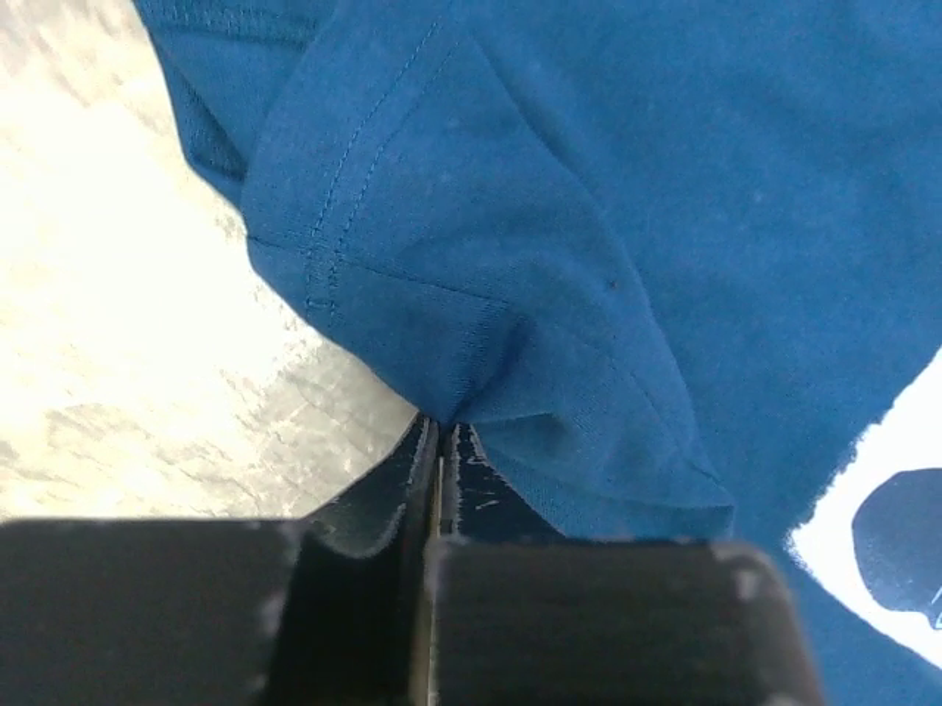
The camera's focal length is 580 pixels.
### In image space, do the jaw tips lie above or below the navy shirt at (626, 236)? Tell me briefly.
The jaw tips appear below the navy shirt at (626, 236) in the 2D image.

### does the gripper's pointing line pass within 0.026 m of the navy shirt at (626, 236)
no

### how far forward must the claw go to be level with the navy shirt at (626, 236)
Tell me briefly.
About 0.049 m, forward only.

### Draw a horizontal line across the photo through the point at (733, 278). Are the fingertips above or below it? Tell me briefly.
In the photo, the fingertips are below the point at (733, 278).

